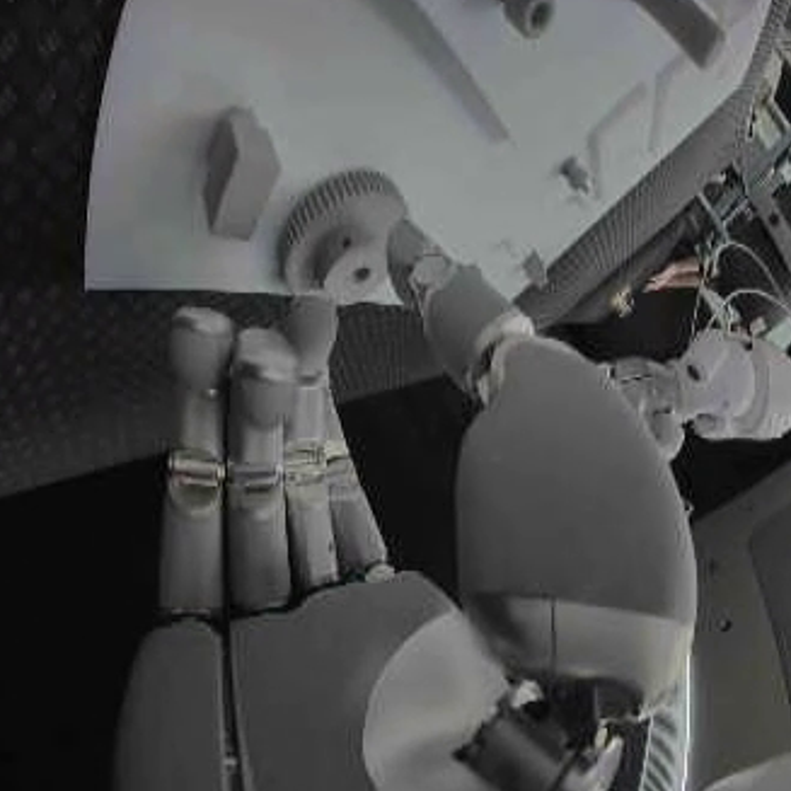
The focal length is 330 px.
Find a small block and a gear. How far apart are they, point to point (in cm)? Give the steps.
Small block: pixel (238, 170), depth ≈ 6.5 cm
Gear: pixel (339, 233), depth ≈ 12.0 cm
Difference in the image plane ≈ 1.7 cm
Depth difference = 12.0 - 6.5 = 5.5 cm
Straight-line distance = √(difference in the image plane² + depth difference²) = √(1.7² + 5.5²) = 5.8 cm
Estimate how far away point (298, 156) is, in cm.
9.8
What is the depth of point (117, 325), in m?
0.106
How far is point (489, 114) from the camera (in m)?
0.123
